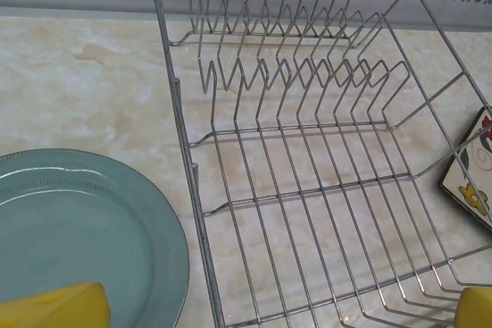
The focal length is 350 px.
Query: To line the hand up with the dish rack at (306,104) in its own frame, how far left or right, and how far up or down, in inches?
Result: Go 1.2 in right and 1.9 in down.
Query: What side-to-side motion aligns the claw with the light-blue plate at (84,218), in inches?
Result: Around 6.9 in left.
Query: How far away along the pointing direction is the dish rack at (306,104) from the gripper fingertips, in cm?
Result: Approx. 38.9 cm.
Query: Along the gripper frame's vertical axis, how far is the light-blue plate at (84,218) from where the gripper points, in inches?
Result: You'd move 3.9 in down.
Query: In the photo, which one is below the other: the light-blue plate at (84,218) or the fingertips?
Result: In the photo, the fingertips are below the light-blue plate at (84,218).
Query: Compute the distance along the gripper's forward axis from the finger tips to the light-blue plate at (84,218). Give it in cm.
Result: Approx. 19.1 cm.
